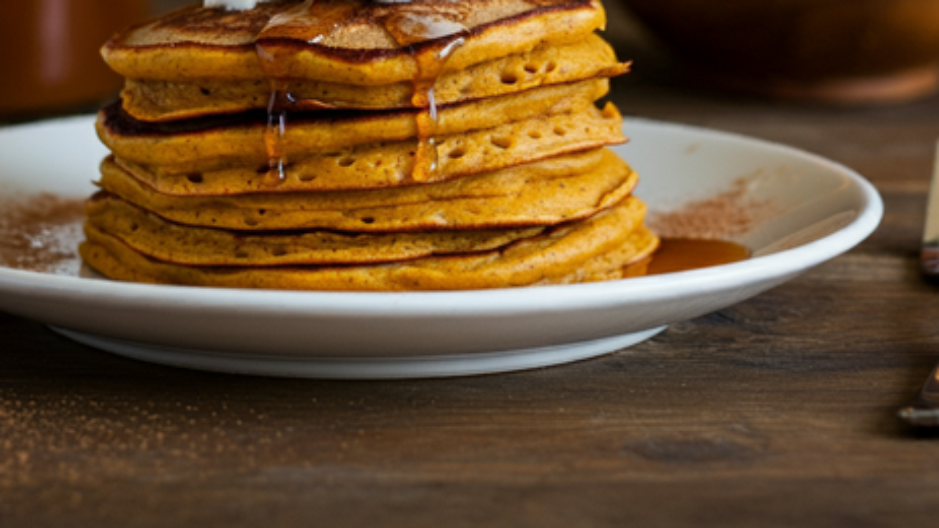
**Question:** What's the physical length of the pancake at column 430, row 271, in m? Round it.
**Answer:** Looks like 0.11 metres.

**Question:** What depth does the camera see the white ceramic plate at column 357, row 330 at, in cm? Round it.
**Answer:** About 46 centimetres.

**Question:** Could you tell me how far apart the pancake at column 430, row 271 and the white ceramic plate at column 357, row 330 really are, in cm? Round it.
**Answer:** That's roughly 4 centimetres.

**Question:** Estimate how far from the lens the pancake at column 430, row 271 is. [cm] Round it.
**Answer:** Estimated at 49 centimetres.

